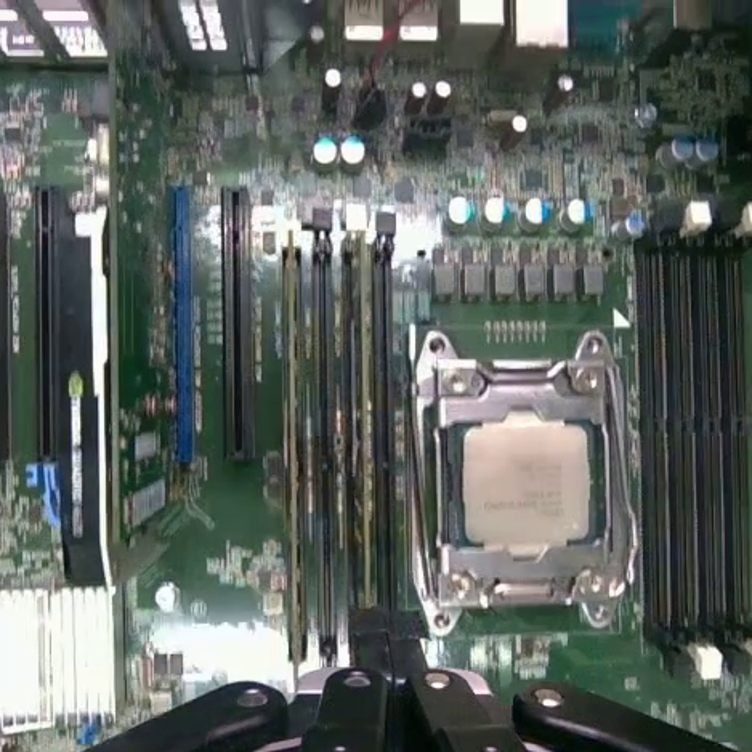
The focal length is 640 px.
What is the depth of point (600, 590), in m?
0.217
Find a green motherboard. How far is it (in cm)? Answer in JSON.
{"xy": [233, 563], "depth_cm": 21.4}
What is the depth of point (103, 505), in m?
0.144
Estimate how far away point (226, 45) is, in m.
0.202
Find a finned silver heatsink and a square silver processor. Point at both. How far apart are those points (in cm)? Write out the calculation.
Finned silver heatsink: at (42, 648), depth ≈ 20.1 cm
Square silver processor: at (523, 485), depth ≈ 21.3 cm
Gap across the image ≈ 16.5 cm
Depth gap = 21.3 - 20.1 = 1.2 cm
Total distance = sqrt(gap across the image^2 + depth gap^2) = sqrt(16.5^2 + 1.2^2) = 16.5 cm
